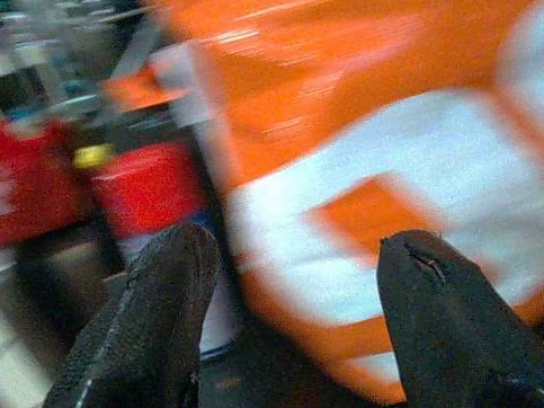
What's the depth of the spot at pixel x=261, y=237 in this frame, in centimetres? 29.7 centimetres
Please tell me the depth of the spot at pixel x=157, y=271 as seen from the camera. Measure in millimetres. 74 millimetres
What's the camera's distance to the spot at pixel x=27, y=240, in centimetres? 91.7 centimetres
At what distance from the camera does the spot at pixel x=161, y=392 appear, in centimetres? 6.5 centimetres
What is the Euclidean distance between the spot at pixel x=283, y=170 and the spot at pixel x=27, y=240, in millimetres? 825 millimetres
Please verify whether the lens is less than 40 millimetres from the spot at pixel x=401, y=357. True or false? false
